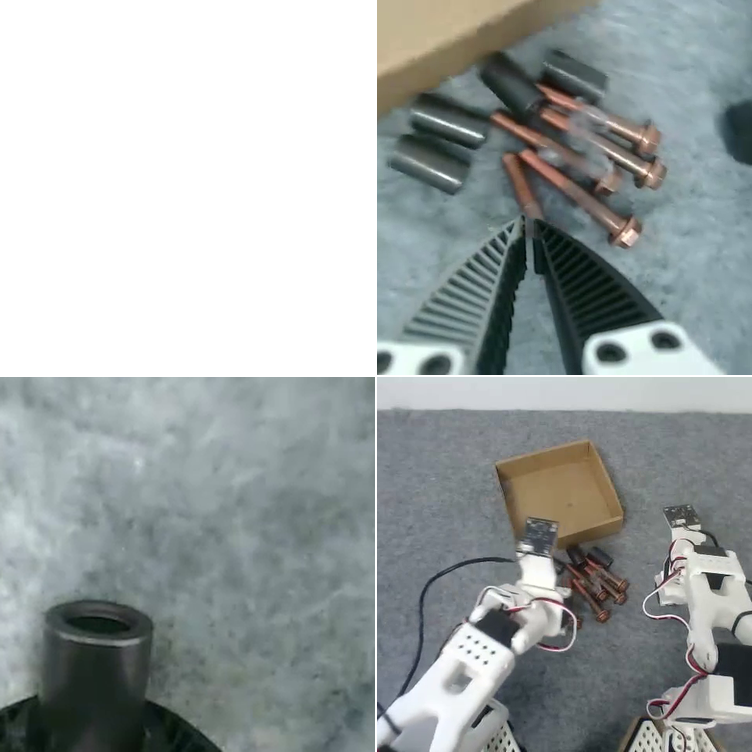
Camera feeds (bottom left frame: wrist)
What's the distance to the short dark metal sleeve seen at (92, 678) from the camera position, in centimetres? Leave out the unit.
9.9
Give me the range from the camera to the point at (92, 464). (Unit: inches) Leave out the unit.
4.2
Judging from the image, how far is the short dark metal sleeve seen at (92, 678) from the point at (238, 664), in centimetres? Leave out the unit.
3.2
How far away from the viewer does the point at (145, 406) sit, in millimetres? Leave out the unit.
105
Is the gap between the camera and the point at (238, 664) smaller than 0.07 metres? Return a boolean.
False
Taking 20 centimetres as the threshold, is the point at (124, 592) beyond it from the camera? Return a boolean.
False
